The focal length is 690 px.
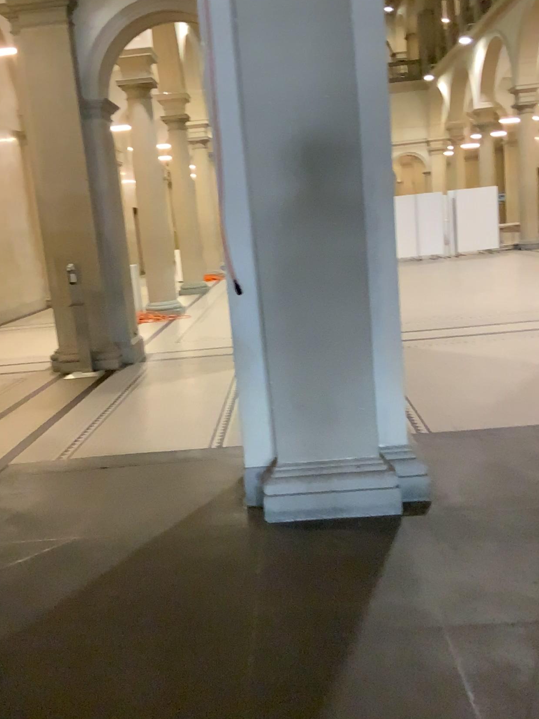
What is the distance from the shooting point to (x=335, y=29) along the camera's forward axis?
328 centimetres

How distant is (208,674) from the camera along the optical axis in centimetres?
249

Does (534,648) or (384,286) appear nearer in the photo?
(534,648)

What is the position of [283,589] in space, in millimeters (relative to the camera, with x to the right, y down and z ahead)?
(60, 981, 2991)

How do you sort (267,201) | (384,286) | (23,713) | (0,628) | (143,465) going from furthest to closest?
(143,465) > (384,286) > (267,201) > (0,628) > (23,713)

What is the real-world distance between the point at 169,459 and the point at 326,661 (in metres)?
2.44

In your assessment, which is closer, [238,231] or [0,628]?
[0,628]

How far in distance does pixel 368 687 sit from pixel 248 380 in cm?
178

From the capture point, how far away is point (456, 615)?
106 inches

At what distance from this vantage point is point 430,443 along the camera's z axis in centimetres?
455

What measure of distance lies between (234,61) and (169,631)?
104 inches

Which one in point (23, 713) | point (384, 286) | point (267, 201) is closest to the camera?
point (23, 713)

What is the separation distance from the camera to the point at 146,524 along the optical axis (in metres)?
3.76

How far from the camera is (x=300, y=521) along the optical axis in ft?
11.9

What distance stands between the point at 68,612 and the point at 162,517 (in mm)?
948

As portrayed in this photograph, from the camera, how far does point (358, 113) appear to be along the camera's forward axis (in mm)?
3405

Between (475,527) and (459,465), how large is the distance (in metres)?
0.80

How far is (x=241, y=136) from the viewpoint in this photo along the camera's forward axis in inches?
136

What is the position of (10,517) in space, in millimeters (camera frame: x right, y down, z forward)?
(-1495, 912, 3994)

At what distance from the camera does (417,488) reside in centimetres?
373

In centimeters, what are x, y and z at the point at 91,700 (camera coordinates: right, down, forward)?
(-61, 117, 241)

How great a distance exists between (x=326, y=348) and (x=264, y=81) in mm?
1356

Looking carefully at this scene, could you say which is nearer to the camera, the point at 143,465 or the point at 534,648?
the point at 534,648
